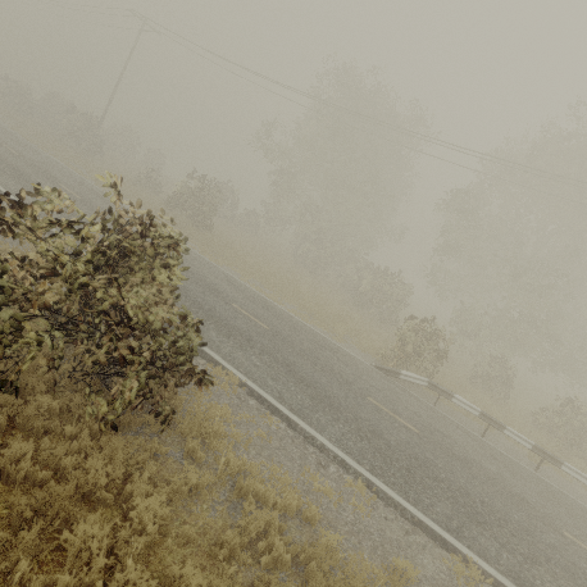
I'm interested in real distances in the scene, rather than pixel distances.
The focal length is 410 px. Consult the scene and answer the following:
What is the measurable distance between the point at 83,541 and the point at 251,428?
4.02m

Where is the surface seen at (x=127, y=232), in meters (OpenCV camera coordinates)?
(-2.62, -0.98, 6.70)

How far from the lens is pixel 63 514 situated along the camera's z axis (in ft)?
15.8

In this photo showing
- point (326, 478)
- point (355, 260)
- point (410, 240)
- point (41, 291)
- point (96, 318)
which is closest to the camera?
point (41, 291)

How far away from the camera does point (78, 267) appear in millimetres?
5294

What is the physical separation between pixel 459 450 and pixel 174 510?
29.2ft

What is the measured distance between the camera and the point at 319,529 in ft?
21.6

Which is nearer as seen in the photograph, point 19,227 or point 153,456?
point 19,227

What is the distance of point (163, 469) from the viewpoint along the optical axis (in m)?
6.78

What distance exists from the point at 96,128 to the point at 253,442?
34691 mm

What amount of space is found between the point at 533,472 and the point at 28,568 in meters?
14.4

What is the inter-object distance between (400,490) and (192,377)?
505 cm

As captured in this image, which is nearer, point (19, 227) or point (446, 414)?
point (19, 227)

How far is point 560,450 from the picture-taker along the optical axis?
55.0 ft

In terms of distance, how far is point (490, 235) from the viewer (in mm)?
26744

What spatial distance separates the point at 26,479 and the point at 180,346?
2488mm

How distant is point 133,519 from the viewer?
555cm

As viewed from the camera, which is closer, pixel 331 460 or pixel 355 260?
pixel 331 460

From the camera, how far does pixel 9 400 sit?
6.46m

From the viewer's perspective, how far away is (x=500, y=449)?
14553 millimetres

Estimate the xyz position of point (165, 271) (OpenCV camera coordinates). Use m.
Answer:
(-1.98, -0.36, 6.58)

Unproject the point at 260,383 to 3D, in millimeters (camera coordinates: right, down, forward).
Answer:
(-782, 2251, 10495)

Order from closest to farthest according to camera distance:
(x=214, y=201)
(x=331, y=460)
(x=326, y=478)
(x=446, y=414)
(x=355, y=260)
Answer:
(x=326, y=478) < (x=331, y=460) < (x=446, y=414) < (x=214, y=201) < (x=355, y=260)
